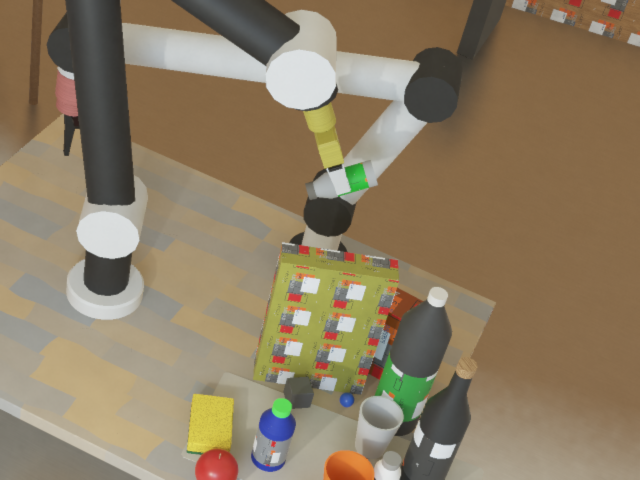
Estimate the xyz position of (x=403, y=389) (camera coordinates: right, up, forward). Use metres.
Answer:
(0.141, -0.253, 1.975)

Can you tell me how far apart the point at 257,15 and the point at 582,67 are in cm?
295.5

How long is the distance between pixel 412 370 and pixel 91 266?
603mm

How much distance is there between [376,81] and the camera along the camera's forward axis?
79.57 inches

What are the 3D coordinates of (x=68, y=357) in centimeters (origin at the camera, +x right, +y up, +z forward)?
(-43.9, -20.5, 204.1)

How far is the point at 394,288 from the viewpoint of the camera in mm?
1935

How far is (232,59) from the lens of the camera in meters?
2.05

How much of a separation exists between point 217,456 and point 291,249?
355 mm

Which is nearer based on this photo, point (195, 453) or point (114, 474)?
point (195, 453)

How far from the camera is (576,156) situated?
4.00 metres

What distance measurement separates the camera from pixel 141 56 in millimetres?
2071

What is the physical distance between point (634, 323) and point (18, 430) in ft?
5.82

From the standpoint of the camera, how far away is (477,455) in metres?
2.92

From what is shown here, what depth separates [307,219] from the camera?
2.22 meters

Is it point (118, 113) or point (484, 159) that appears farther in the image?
point (484, 159)

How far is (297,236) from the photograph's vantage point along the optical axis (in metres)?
2.35

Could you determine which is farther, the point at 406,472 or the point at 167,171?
the point at 167,171
